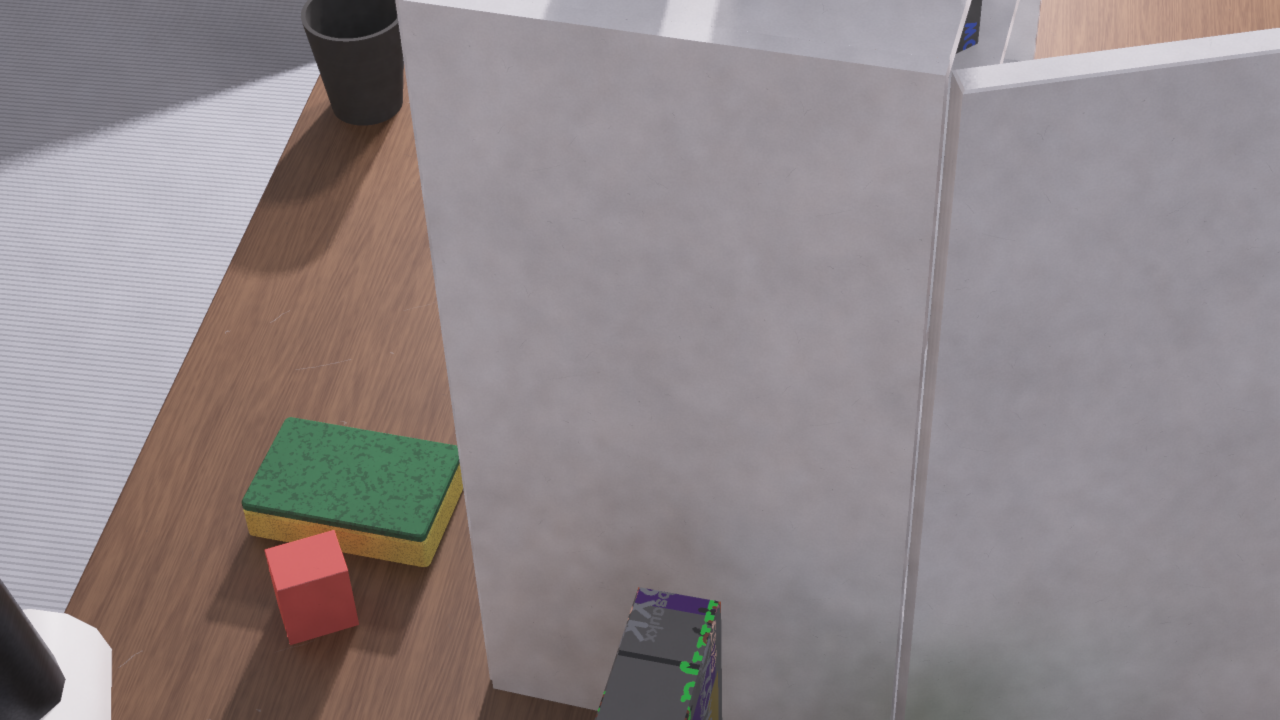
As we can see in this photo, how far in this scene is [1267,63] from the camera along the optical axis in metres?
0.723

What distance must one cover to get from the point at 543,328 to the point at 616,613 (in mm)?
183

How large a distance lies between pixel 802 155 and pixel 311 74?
2.067m

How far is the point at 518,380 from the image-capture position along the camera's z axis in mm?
887

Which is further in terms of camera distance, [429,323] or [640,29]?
[429,323]

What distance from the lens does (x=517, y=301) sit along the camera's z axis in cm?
85.3

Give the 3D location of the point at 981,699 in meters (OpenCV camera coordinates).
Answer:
(0.160, 0.159, 0.962)

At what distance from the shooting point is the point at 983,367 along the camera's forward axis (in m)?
0.806

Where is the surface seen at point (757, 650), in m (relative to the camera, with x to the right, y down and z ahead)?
(0.056, 0.138, 0.970)

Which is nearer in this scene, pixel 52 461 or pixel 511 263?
pixel 511 263

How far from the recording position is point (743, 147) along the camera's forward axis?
0.763 metres

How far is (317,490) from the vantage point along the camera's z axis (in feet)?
3.674

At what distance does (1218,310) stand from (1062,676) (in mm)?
230

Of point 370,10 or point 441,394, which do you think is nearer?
point 441,394

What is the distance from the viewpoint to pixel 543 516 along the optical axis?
3.104ft

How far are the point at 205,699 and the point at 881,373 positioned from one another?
43.1 cm

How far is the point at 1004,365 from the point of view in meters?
0.808

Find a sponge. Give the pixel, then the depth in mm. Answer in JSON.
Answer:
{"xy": [355, 490], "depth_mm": 1119}
